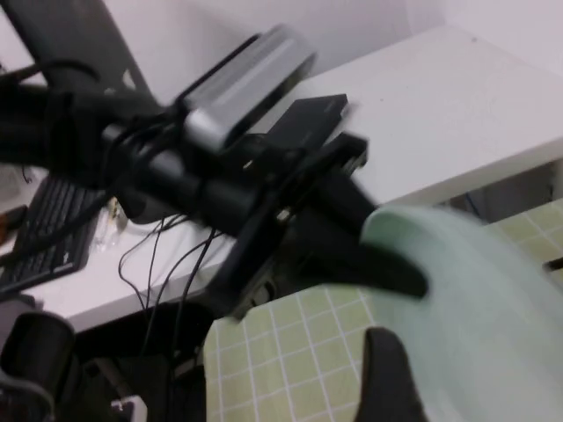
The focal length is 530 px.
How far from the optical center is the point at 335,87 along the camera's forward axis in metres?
1.015

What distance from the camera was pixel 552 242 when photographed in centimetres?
61.8

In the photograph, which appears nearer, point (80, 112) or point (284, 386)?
point (80, 112)

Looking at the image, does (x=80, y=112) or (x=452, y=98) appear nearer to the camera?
(x=80, y=112)

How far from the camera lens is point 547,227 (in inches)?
25.13

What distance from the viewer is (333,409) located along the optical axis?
1.779 ft

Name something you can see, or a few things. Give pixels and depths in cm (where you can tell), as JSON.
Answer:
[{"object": "plate", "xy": [475, 300]}, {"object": "bench", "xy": [281, 352], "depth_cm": 62.2}]

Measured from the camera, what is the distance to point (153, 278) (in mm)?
694

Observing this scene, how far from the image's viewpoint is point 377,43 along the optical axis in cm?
110.7

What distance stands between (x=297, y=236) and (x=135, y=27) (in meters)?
0.890

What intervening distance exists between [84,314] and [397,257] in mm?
548

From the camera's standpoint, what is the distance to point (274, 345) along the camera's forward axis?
0.634m

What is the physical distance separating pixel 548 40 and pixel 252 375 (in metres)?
0.638

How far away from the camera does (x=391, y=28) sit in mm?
1095

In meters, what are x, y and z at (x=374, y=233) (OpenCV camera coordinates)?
(0.044, 0.005, 0.250)

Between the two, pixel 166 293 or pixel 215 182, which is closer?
pixel 215 182

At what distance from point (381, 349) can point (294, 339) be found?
0.539 metres

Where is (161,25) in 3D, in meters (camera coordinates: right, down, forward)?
(-0.224, -0.374, 1.017)
